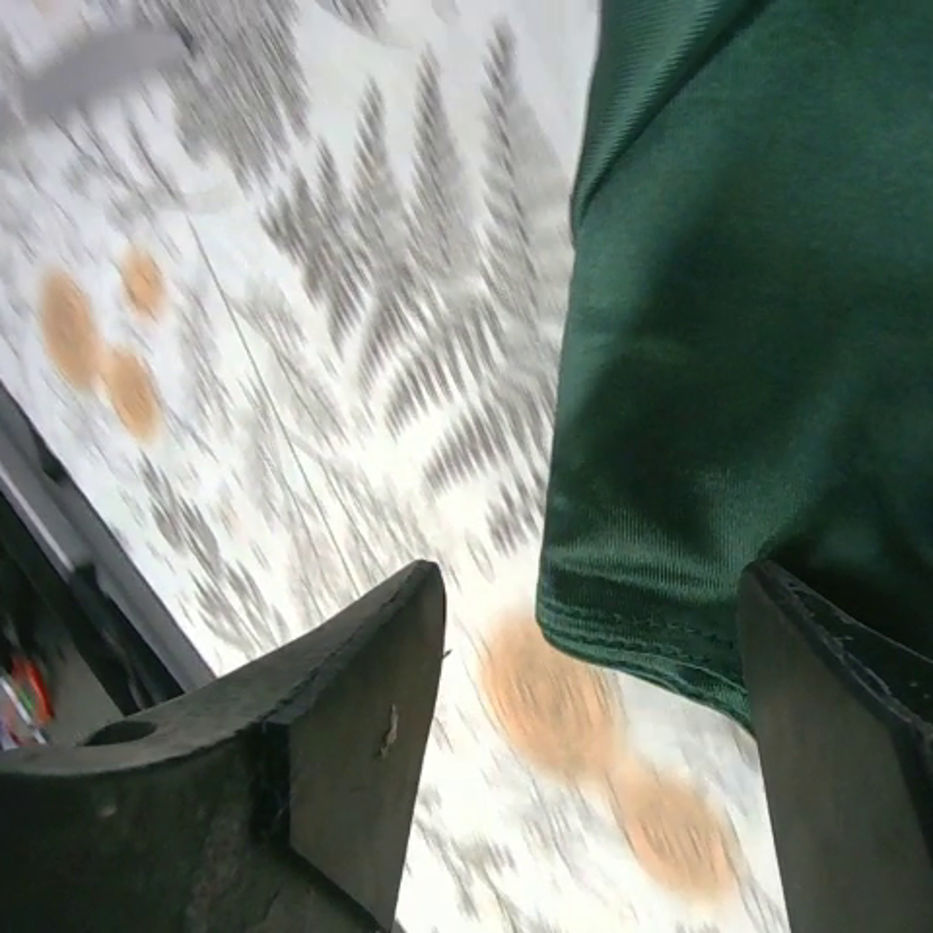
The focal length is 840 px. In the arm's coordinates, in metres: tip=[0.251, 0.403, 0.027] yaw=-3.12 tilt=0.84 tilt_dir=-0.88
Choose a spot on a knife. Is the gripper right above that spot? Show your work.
Knife: at (115, 57)
Going straight down, the gripper lands at: (617, 565)
Error right in the picture ~ -0.173 m
Error up in the picture ~ 0.112 m
Picture right, in the arm's axes = (cos(yaw), sin(yaw)) = (cos(-3.12), sin(-3.12)) = (-1.000, -0.022)
Picture up, in the arm's axes = (-sin(yaw), cos(yaw)) = (0.022, -1.000)
Move = error right * picture right + error up * picture up = -0.173 * (-1.000, -0.022) + 0.112 * (0.022, -1.000) = (0.175, -0.108) m
Goal = tip + move = (0.251, 0.403) + (0.175, -0.108) = (0.426, 0.295) m
Length of the move = sqrt(0.175**2 + (-0.108)**2) = 0.206 m
Lined up (within 0.02 m)? 0.206 >= 0.02, so no
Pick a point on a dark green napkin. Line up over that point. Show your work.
Dark green napkin: at (875, 179)
Going straight down, the gripper lands at: (617, 565)
Error right in the picture ~ 0.041 m
Error up in the picture ~ 0.066 m
Picture right, in the arm's axes = (cos(yaw), sin(yaw)) = (cos(-3.12), sin(-3.12)) = (-1.000, -0.022)
Picture up, in the arm's axes = (-sin(yaw), cos(yaw)) = (0.022, -1.000)
Move = error right * picture right + error up * picture up = 0.041 * (-1.000, -0.022) + 0.066 * (0.022, -1.000) = (-0.040, -0.067) m
Goal = tip + move = (0.251, 0.403) + (-0.040, -0.067) = (0.211, 0.336) m
Length of the move = sqrt((-0.040)**2 + (-0.067)**2) = 0.078 m
Already lined up (within 0.02 m)? 0.078 >= 0.02, so no
